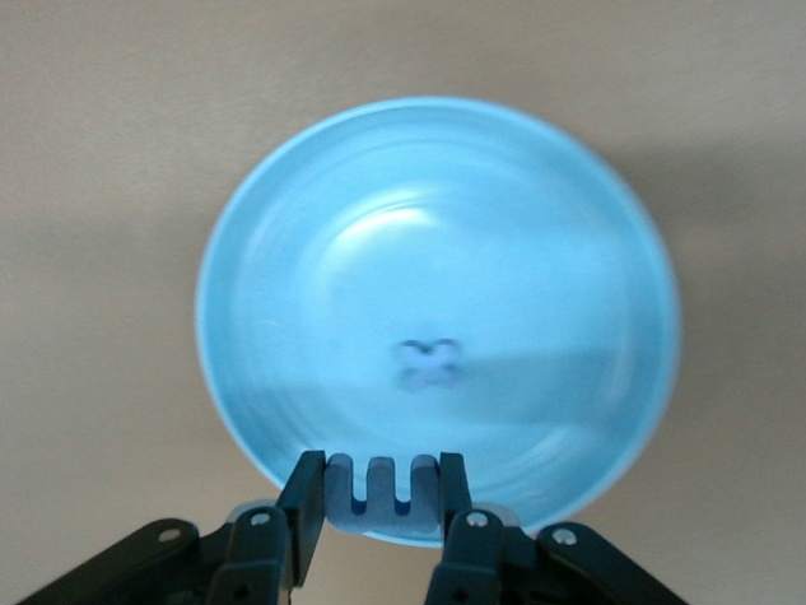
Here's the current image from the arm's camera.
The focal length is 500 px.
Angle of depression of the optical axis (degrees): 72
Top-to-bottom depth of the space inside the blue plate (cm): 2.5
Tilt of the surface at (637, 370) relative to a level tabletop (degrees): 49
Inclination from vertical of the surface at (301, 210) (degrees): 73
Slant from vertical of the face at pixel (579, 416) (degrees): 63
